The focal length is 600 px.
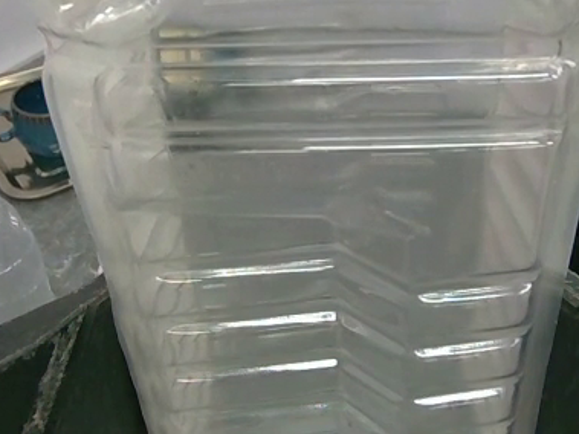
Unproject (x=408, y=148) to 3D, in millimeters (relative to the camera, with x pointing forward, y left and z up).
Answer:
(87, -18, 10)

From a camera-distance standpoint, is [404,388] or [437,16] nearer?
[437,16]

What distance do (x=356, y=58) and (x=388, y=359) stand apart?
0.051 metres

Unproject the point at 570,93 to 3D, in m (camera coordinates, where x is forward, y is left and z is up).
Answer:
(0.083, -0.041, 0.018)

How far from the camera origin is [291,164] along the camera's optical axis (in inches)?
3.51

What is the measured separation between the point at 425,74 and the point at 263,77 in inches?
0.90

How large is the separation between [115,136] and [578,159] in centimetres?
7.1

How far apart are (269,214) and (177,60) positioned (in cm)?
2.7

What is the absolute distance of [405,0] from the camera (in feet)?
0.262

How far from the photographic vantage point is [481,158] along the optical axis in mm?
88

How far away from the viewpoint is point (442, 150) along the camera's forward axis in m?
0.087

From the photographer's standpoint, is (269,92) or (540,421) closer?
(269,92)

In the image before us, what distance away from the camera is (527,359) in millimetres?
105

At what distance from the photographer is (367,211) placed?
0.303 feet

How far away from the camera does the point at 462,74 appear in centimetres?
8.3

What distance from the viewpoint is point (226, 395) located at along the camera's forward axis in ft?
0.358

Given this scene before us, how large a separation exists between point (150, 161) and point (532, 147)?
57 millimetres

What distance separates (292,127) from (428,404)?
2.16 inches

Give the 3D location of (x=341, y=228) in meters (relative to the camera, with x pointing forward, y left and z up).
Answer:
(0.094, -0.008, -0.002)

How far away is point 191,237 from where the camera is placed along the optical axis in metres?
0.096
